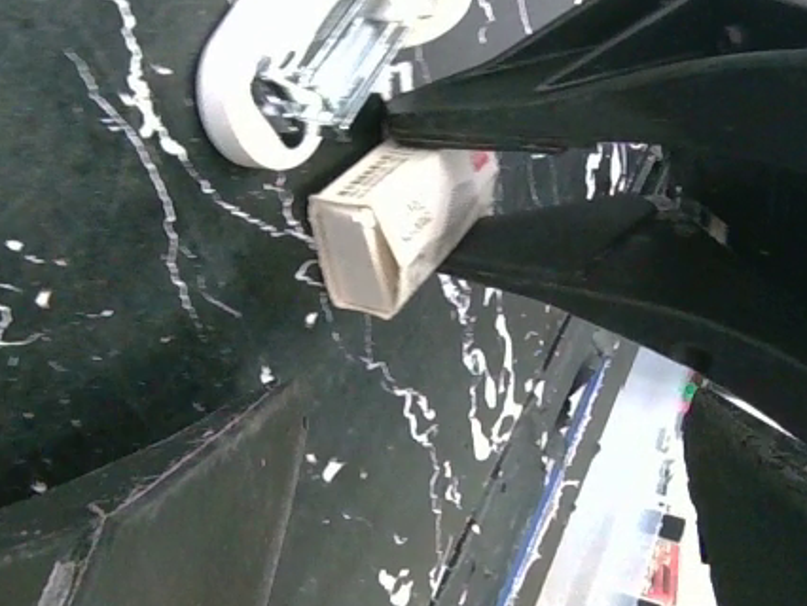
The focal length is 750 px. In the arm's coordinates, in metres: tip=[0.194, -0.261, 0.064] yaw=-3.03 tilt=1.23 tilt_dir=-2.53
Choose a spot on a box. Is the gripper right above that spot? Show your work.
Box: at (391, 218)
Going straight down, the gripper lands at: (292, 359)
Gap right in the picture: about 0.014 m
Gap up in the picture: about 0.031 m
Picture right, in the arm's axes = (cos(yaw), sin(yaw)) = (cos(-3.03), sin(-3.03)) = (-0.994, -0.111)
Picture up, in the arm's axes = (-sin(yaw), cos(yaw)) = (0.111, -0.994)
Move = gap right * picture right + gap up * picture up = 0.014 * (-0.994, -0.111) + 0.031 * (0.111, -0.994) = (-0.010, -0.032) m
Goal = tip + move = (0.194, -0.261) + (-0.010, -0.032) = (0.184, -0.293) m
Distance to move = sqrt((-0.010)^2 + (-0.032)^2) = 0.034 m
Lined up (within 0.02 m)? 0.034 >= 0.02, so no
